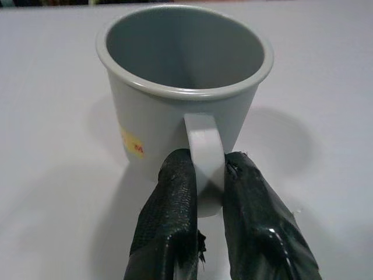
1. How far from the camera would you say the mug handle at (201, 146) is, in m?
0.082 meters
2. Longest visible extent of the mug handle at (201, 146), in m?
0.038 meters
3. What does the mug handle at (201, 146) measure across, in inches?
0.4 inches
